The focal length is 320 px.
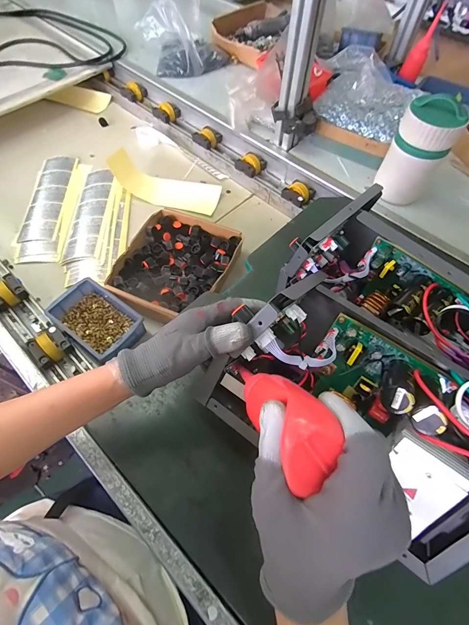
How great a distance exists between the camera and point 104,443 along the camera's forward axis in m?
0.392

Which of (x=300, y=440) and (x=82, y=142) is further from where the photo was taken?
(x=82, y=142)

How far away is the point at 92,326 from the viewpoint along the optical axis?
0.550m

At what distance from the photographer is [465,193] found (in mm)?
657

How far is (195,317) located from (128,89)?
87.9cm

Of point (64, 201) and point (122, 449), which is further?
point (64, 201)

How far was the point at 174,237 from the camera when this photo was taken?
25.61 inches

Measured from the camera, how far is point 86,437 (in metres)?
0.402

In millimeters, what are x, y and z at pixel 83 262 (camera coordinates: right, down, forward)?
(-295, -97, 625)

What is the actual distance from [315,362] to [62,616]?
265 mm

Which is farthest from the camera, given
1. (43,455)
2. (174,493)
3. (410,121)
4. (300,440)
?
(43,455)

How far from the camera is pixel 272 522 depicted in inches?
7.00

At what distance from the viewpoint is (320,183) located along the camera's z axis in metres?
0.679

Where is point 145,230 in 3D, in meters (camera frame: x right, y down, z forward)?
(-0.174, -0.160, 0.628)

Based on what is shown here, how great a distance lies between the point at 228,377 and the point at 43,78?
3.441 feet

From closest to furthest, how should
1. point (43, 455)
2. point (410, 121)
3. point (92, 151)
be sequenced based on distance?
point (410, 121) → point (92, 151) → point (43, 455)

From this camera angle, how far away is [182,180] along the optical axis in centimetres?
77.1

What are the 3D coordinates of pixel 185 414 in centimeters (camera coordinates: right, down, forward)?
(-6.5, 13.4, 41.9)

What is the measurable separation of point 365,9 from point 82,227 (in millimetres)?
885

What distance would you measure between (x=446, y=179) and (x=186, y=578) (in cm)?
82.3

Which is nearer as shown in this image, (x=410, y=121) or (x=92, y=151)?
(x=410, y=121)

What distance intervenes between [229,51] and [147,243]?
664 mm

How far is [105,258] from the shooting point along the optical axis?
25.01 inches
